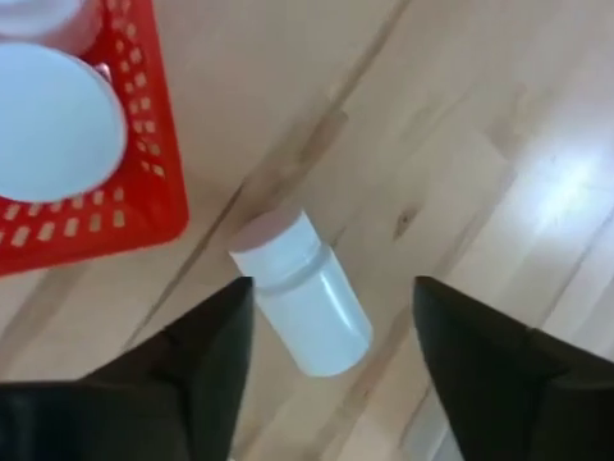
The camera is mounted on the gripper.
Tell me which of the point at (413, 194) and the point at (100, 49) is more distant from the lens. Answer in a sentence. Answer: Of the point at (413, 194) and the point at (100, 49), the more remote from the camera is the point at (413, 194).
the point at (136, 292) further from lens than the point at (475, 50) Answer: No.
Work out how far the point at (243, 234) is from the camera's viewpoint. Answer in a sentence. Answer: The distance between the lens and the point at (243, 234) is 18.2 cm.
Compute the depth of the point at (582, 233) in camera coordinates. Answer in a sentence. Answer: The camera's distance to the point at (582, 233) comes out to 28.1 cm.
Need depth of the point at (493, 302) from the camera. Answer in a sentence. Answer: From where the picture was taken, the point at (493, 302) is about 26.3 cm away.
